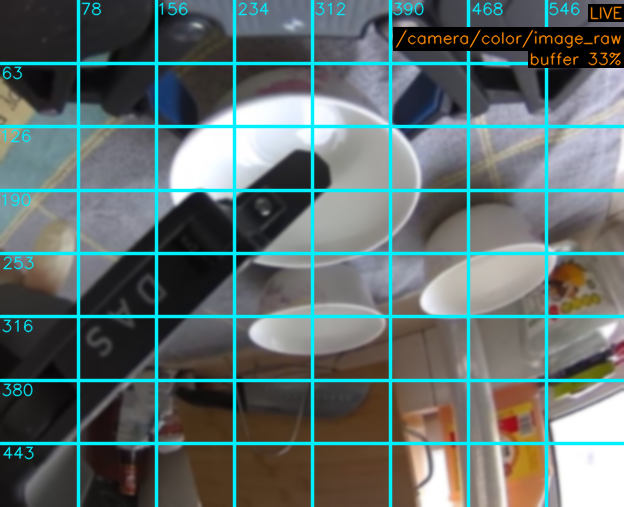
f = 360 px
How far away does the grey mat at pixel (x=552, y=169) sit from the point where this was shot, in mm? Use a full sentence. The camera's distance to the grey mat at pixel (x=552, y=169) comes out to 218 mm.
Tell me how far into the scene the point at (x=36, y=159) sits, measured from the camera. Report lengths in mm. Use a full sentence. Along the camera's viewing axis, the point at (x=36, y=159) is 183 mm out.
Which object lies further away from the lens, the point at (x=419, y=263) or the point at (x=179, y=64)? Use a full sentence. In this photo, of the point at (x=419, y=263) and the point at (x=179, y=64), the more distant one is the point at (x=419, y=263).
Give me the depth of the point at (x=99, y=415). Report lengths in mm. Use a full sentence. The image puts the point at (x=99, y=415) at a depth of 585 mm.
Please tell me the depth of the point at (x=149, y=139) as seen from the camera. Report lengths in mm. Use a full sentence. The image puts the point at (x=149, y=139) at a depth of 183 mm.
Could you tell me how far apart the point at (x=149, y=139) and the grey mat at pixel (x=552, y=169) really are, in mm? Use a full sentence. Measured point to point, the point at (x=149, y=139) and the grey mat at pixel (x=552, y=169) are 270 mm apart.
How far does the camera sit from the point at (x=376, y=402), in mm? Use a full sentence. The camera is separated from the point at (x=376, y=402) by 377 mm.
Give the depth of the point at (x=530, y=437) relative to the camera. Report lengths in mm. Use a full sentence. The image puts the point at (x=530, y=437) at a depth of 334 mm.
